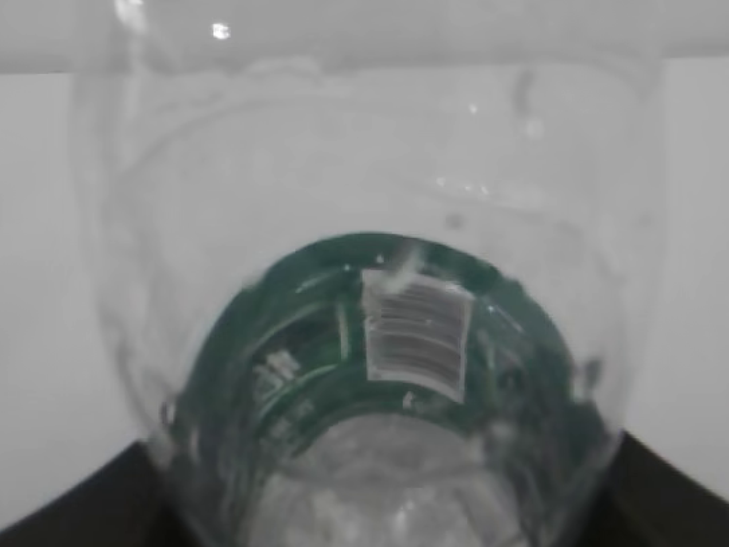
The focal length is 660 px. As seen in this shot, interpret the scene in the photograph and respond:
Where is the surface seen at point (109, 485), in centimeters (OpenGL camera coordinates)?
(-3.0, -2.5, -8.1)

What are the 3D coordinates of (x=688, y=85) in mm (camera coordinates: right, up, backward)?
(161, 94, -322)

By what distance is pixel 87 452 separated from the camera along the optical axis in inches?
7.96

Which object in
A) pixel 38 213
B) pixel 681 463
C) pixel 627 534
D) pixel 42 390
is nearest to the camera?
pixel 627 534

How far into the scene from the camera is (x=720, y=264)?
225 mm

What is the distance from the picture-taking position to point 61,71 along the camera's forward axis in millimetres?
449

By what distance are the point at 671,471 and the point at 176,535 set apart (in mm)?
60

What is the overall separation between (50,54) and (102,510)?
0.444m

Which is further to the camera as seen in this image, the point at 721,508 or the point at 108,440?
the point at 108,440

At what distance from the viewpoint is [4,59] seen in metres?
0.454

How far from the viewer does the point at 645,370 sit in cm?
19.6

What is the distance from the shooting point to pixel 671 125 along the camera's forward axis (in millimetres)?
296

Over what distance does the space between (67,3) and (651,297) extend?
0.387m

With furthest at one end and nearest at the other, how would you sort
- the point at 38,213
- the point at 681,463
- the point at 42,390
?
the point at 38,213 > the point at 42,390 > the point at 681,463

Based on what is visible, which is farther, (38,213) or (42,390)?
(38,213)

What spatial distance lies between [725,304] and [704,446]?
0.057 m

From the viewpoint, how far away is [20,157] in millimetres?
353

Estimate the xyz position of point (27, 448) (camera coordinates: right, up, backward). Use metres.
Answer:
(-0.102, -0.053, -0.207)

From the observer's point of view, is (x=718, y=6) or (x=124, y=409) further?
(x=718, y=6)

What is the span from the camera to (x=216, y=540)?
9.9cm

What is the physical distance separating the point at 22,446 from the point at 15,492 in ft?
0.054

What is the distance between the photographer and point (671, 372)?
0.637ft

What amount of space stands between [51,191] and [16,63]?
0.620 ft
